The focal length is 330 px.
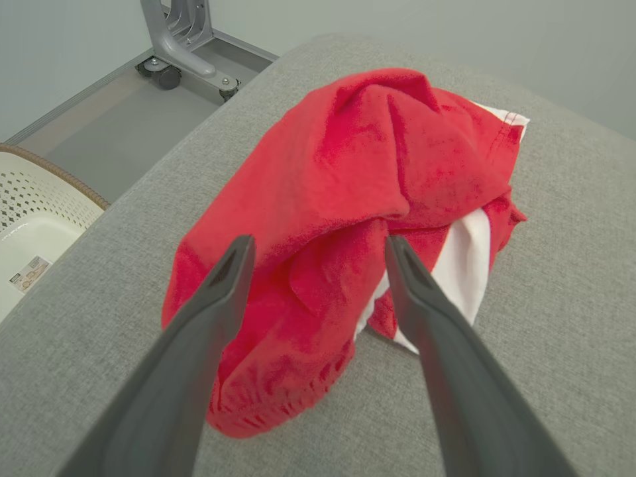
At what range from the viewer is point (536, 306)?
187 millimetres

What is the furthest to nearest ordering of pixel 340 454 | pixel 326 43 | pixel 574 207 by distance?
1. pixel 326 43
2. pixel 574 207
3. pixel 340 454

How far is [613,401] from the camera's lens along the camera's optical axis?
16.7 centimetres

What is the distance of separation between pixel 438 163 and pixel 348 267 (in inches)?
2.56

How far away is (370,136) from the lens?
111 mm

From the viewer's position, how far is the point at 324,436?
148 millimetres

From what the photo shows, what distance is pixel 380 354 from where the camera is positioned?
16.6 cm

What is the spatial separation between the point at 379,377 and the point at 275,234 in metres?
0.097

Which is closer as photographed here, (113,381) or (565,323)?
(113,381)

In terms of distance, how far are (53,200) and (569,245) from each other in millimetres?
686

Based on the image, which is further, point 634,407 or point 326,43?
point 326,43

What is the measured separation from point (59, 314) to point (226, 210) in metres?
0.114

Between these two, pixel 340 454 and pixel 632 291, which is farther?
pixel 632 291

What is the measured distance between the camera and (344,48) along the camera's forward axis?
1.079 ft

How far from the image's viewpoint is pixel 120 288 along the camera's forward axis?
17.1 centimetres

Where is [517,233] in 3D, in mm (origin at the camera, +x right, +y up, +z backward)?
(130, 3, -212)

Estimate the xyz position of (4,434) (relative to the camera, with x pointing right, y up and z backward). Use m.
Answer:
(-0.145, -0.091, -0.139)

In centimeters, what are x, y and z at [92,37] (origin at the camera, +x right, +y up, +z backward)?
(-43.4, 38.7, -57.7)

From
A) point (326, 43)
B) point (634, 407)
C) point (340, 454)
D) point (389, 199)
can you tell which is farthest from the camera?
point (326, 43)

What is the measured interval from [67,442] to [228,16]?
872 millimetres

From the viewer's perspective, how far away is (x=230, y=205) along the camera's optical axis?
0.137m

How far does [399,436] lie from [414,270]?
4.09 inches

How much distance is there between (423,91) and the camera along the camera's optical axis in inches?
5.64
